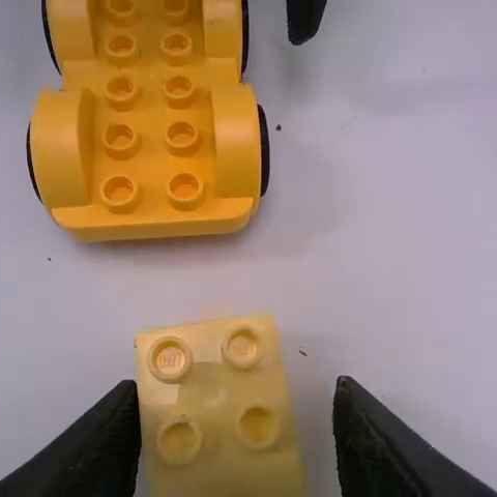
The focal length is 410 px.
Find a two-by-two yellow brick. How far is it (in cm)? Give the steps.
Pixel: (217, 467)
Opposite edges: (141, 420), (290, 404)
Span in pixels = sqrt((290 - 141)**2 + (420 - 404)**2) = 150 px
Actual span ~ 3.2 cm
Distance from the camera = focal length * actual span / span in pixels = 410 * 3.2 / 150 = 8.7 cm
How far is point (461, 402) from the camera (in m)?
0.11
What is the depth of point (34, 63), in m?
0.14
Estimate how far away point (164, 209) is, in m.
0.10
